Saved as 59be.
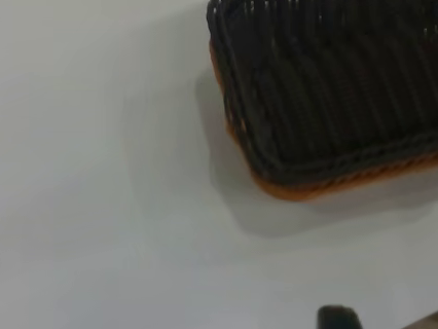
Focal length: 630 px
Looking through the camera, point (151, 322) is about 538 millimeters away.
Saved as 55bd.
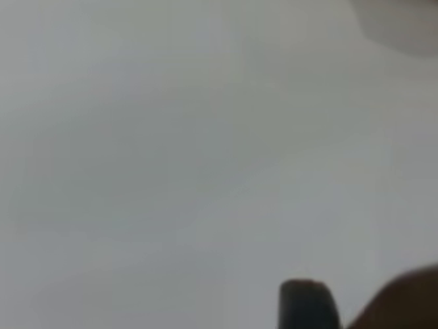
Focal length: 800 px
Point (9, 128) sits 478 millimeters from the camera.
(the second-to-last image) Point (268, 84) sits 624 millimeters from the camera.
